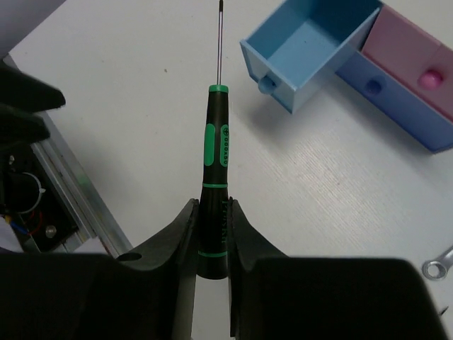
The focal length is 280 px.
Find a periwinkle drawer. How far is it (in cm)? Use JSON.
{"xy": [298, 49], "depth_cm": 32.4}
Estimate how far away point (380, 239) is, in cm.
35.6
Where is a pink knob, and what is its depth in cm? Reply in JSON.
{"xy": [432, 79], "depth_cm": 25.2}
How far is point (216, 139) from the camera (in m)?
0.14
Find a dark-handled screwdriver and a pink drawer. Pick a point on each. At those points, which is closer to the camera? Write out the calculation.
Dark-handled screwdriver: pixel (213, 268), depth ≈ 14.0 cm
Pink drawer: pixel (398, 46), depth ≈ 26.2 cm
Depths: 14.0 < 26.2
Answer: dark-handled screwdriver
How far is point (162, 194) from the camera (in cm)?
42.2
